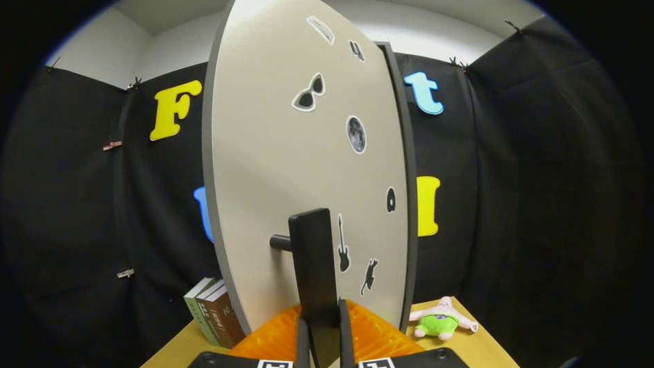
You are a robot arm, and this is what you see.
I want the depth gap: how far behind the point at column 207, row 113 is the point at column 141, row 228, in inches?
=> 24.1
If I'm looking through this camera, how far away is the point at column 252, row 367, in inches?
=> 2.0
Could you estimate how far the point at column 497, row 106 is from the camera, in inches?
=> 31.1
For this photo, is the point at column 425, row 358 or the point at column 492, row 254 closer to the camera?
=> point at column 425, row 358
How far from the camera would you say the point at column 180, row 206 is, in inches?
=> 30.6
